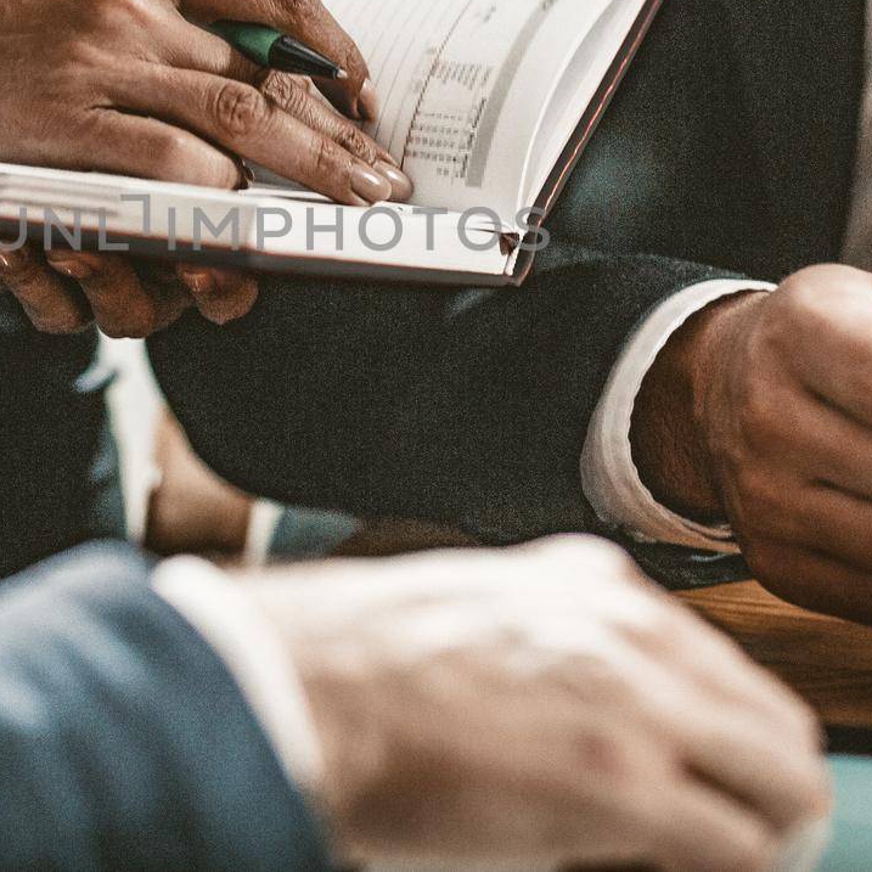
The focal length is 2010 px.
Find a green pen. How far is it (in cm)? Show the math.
Position in the image: (275, 50)
Edges: (207, 24), (346, 74)
Size in pixels = √((346 − 207)² + (74 − 24)²) = 148 px
Real size ≈ 3.7 cm
Depth = focal length × real size / size in pixels = 2010 × 3.7 / 148 = 50.2 cm
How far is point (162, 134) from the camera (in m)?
0.480
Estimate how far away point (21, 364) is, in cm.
66.0
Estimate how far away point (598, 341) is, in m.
0.532
